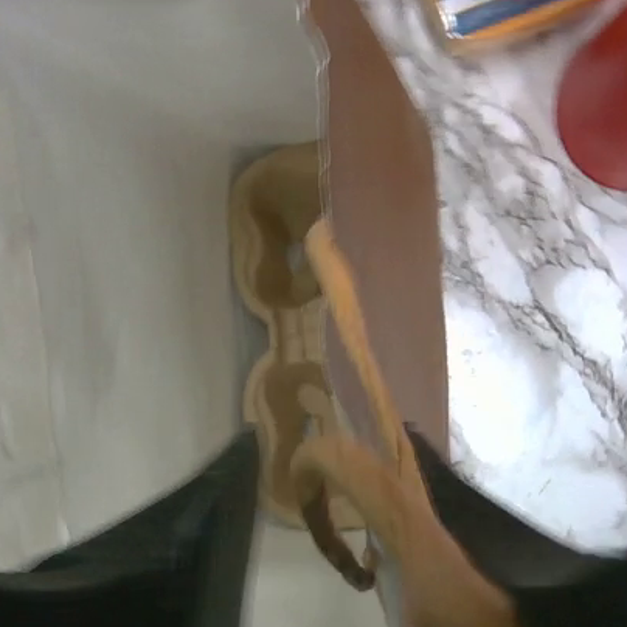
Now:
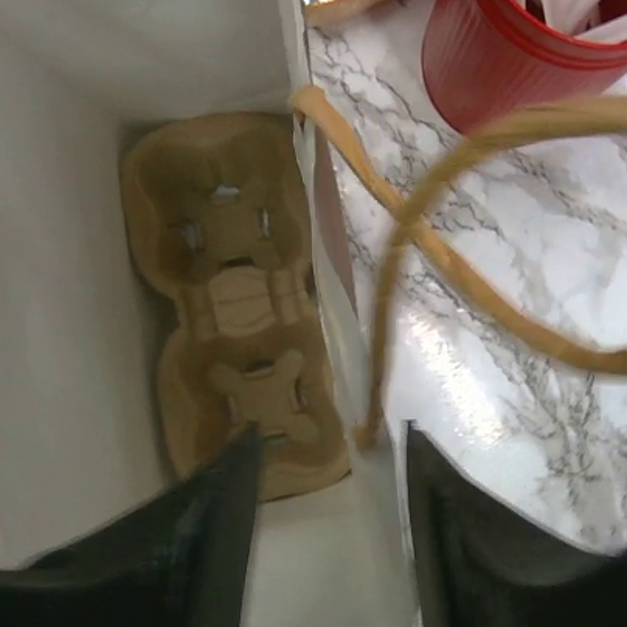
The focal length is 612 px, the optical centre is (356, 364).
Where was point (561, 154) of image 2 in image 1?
out of view
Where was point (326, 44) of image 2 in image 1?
[465, 74]
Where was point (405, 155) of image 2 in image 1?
[529, 190]
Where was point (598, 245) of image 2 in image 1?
out of view
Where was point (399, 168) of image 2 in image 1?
[522, 201]
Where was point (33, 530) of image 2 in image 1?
hidden
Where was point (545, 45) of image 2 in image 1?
out of view
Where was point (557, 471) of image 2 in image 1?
out of view
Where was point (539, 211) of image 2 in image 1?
out of view
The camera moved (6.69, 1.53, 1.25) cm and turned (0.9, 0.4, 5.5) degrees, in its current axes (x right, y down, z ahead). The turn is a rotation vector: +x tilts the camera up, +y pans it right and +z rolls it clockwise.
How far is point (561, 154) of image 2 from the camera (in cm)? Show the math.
Same point in image 1: out of view, so can't triangulate
Estimated depth ≈ 38.5 cm
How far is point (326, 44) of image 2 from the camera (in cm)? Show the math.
Same point in image 1: (465, 74)
Lens distortion: small
Without the rotation = (465, 74) rotated by (-0.9, -0.4, -5.5) degrees = (432, 77)
Shift in x = 432 − 326 = 106 px
Pixels from centre = 432 − 356 = 76 px
Depth = (focal length × move right − pixels from centre × move ahead) / shift = (612 × 6.69 − 76 × 1.25) / 106 = (4094.28 − 95) / 106 = 3999.28 / 106 = 37.7 cm
